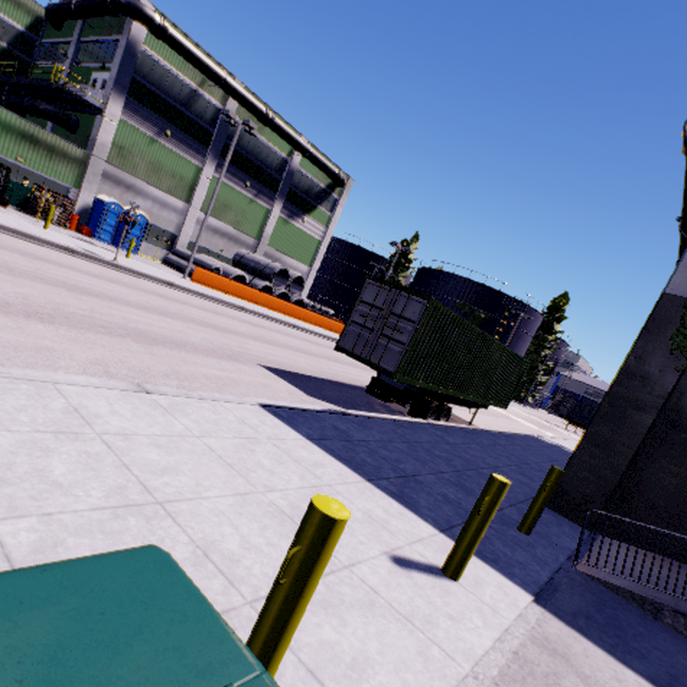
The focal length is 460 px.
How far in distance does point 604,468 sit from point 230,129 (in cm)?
3757

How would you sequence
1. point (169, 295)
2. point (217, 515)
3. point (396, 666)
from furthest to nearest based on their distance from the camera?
point (169, 295) → point (217, 515) → point (396, 666)

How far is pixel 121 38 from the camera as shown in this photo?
101ft

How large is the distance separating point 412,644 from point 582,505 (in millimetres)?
7721

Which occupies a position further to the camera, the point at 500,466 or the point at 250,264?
the point at 250,264

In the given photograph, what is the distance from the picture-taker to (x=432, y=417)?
15842 millimetres

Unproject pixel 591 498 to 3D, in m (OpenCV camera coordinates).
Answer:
(5.06, 3.23, 9.56)

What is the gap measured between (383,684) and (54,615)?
8.20 ft

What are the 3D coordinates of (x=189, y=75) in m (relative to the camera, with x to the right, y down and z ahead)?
(-11.10, -18.89, 34.34)

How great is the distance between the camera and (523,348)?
6403 cm

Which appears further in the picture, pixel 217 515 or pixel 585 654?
pixel 585 654

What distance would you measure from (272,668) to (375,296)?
11658mm

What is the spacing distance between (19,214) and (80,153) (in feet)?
22.5

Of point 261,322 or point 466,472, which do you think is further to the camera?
point 261,322

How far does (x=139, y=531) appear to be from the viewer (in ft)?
10.7

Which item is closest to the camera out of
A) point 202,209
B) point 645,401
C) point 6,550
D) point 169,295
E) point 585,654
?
point 6,550

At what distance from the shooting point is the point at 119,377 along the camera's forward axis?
716 cm

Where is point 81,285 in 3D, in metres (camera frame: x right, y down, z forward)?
(-7.88, -1.72, 13.60)

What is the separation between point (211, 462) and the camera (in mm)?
4953

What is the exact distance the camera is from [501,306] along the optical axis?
198 ft

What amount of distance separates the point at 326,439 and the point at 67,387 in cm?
408

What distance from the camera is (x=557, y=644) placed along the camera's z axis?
14.5 feet

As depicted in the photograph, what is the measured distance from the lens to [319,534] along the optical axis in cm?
214
